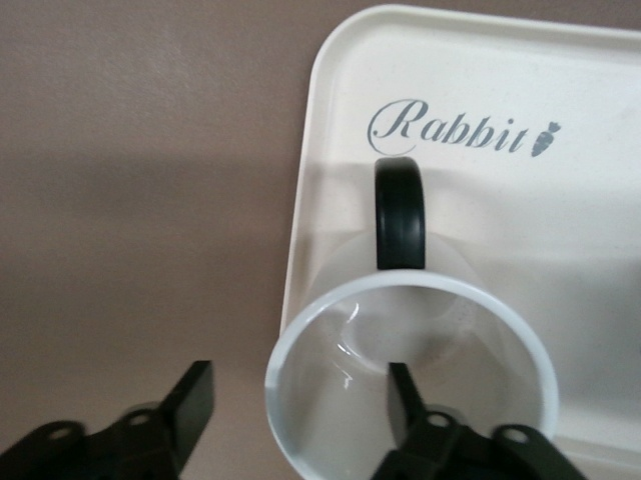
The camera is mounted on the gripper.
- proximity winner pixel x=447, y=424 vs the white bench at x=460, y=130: No white bench in this image
- cup (x, y): x=411, y=341
- can see the cream tray: True
- point-to-point distance pixel x=231, y=456–pixel x=502, y=106: 0.260 metres
- Euclidean pixel x=325, y=55–pixel x=547, y=458: 0.168 metres
